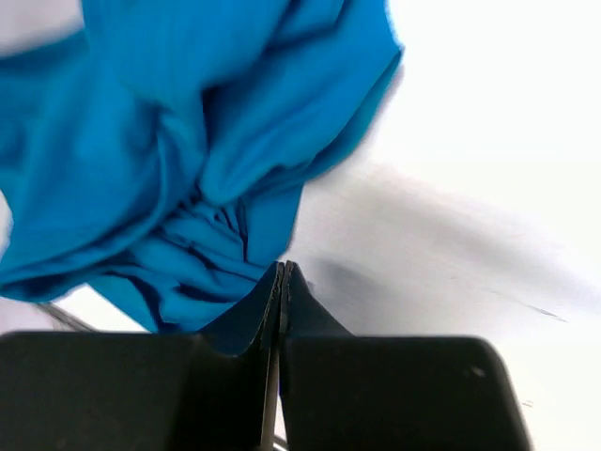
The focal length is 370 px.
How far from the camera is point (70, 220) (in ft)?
0.560

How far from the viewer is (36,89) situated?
0.691 ft

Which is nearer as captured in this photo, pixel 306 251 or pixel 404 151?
pixel 404 151

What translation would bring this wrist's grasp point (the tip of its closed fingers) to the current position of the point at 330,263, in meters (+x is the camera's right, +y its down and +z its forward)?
(0.023, 0.002, 0.057)

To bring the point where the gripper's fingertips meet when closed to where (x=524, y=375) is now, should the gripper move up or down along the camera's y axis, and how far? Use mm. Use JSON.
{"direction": "down", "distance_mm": 58}

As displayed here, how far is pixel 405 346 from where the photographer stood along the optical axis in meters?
0.033

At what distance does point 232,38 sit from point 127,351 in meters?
0.122

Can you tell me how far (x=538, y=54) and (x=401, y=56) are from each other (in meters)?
0.059

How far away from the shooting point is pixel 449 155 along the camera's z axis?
0.175 m

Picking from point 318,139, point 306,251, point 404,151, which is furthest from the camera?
point 306,251

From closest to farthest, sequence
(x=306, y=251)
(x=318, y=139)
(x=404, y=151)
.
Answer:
(x=318, y=139) < (x=404, y=151) < (x=306, y=251)

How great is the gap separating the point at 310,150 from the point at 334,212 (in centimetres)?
5.0

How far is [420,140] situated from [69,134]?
0.164 metres

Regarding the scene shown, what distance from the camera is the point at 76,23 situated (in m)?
0.219

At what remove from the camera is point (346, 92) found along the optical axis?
152 mm

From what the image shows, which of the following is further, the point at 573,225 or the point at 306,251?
the point at 306,251

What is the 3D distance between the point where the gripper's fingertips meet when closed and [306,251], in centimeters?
6.1

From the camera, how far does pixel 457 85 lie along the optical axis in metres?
0.167

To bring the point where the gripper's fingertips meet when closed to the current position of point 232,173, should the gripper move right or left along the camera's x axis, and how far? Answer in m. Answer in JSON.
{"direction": "left", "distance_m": 0.025}

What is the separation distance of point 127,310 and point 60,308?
0.344 ft

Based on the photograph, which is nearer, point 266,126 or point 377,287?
point 266,126

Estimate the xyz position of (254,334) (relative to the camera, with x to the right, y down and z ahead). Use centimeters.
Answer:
(-1.0, 2.2, 7.8)

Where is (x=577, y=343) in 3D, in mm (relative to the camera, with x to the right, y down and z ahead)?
(134, 54, 176)

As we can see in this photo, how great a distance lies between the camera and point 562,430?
0.616 ft

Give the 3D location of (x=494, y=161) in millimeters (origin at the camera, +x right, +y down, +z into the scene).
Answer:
(90, -33, 170)

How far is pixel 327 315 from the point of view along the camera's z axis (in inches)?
3.63

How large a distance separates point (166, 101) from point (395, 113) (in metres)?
0.106
